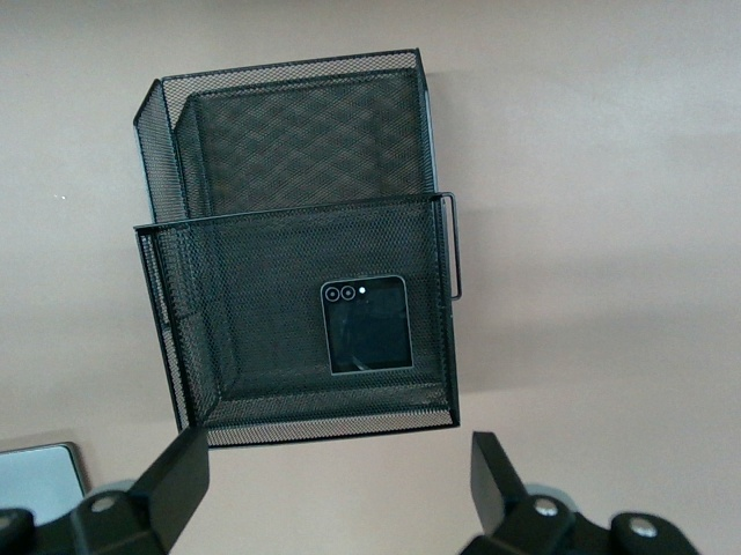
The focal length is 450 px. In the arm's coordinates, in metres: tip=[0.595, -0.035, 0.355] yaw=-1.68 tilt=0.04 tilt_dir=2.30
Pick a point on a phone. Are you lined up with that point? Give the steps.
Phone: at (366, 311)
Spot straight below the gripper: (365, 311)
Gap right in the picture ≈ 0.001 m
Gap up in the picture ≈ 0.000 m
Picture right, in the arm's axes = (cos(yaw), sin(yaw)) = (cos(-1.68), sin(-1.68)) = (-0.109, -0.994)
Picture up, in the arm's axes = (-sin(yaw), cos(yaw)) = (0.994, -0.109)
Move = gap right · picture right + gap up · picture up = 0.001 · (-0.109, -0.994) + 0.000 · (0.994, -0.109) = (0.000, -0.001) m
New position = tip + move = (0.595, -0.035) + (0.000, -0.001) = (0.595, -0.036) m
Length of the move = √(0.000² + (-0.001)²) = 0.001 m
Lined up (within 0.02 m)? 0.001 < 0.02, so yes
